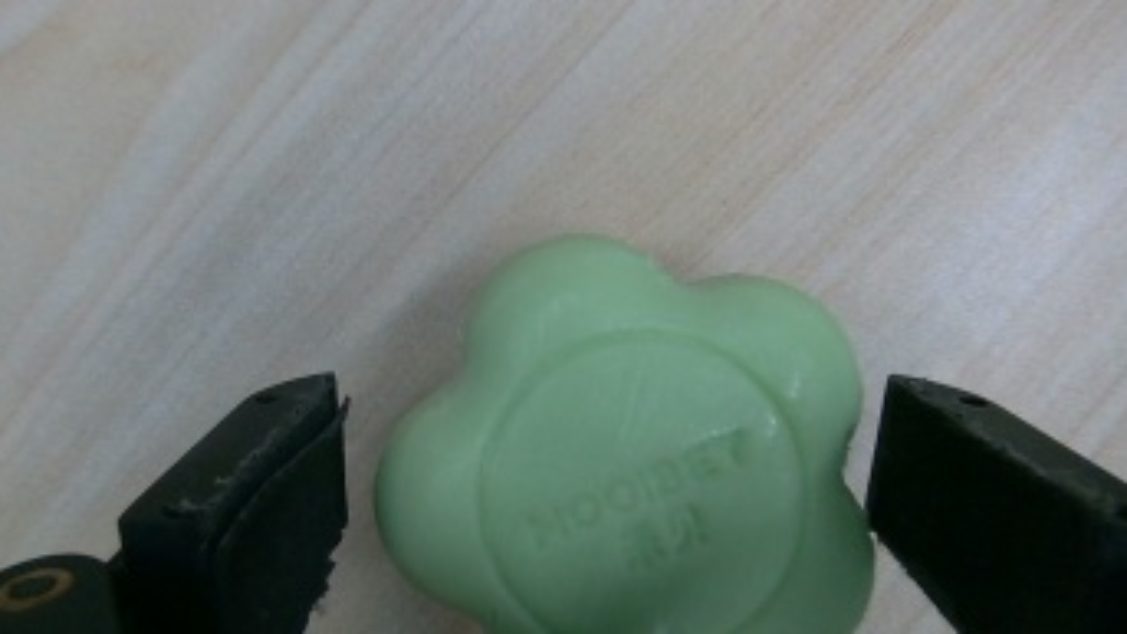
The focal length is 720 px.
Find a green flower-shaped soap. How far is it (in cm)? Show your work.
Position in the image: (616, 504)
Endpoints: (461, 374), (855, 623)
Span in the image = sqrt((855 - 461)**2 + (623 - 374)**2) = 466 px
Physical span ~ 5.7 cm
Depth = focal length * physical span / span in the image = 720 * 5.7 / 466 = 8.8 cm
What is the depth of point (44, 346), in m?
0.118
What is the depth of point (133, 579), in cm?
6.5
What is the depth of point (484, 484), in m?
0.084
